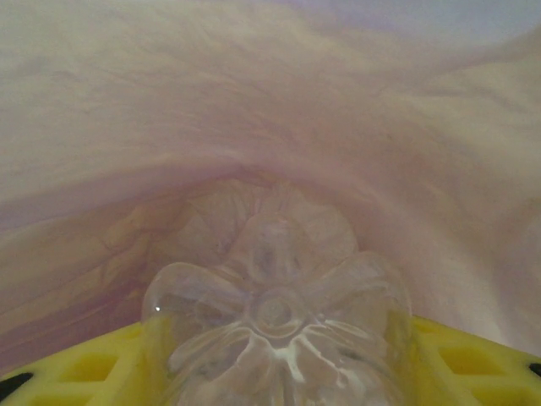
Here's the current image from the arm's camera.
Next: pixel 242,132 or pixel 282,28, which is closer to the camera? Answer in a sentence.
Of pixel 242,132 and pixel 282,28, nearest the camera position is pixel 282,28.
Next: pixel 387,186 or pixel 396,97, which is closer to the camera? Answer in a sentence.
Of pixel 387,186 and pixel 396,97, nearest the camera position is pixel 396,97.
Next: pixel 303,366 or pixel 10,156, which is closer to the camera? Answer in a sentence.
Of pixel 303,366 and pixel 10,156, nearest the camera position is pixel 303,366.
